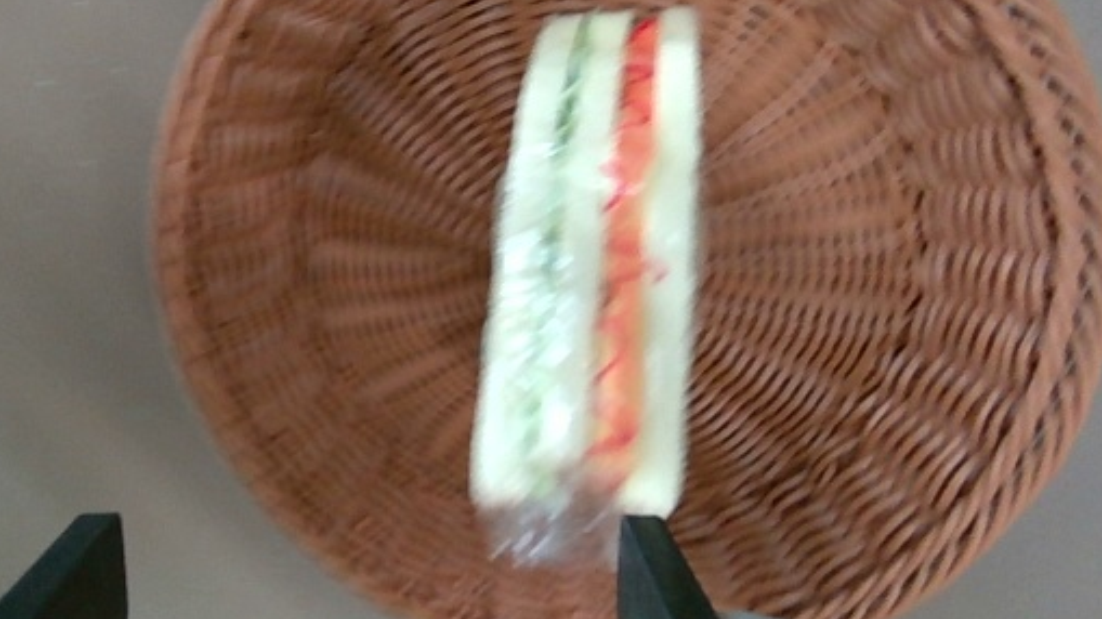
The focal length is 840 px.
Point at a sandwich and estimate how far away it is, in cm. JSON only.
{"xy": [592, 271], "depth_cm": 21.5}
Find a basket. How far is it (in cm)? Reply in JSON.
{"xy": [869, 55], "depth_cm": 25.9}
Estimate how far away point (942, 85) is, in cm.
24.2
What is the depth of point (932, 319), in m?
0.275
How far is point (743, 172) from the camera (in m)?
0.281
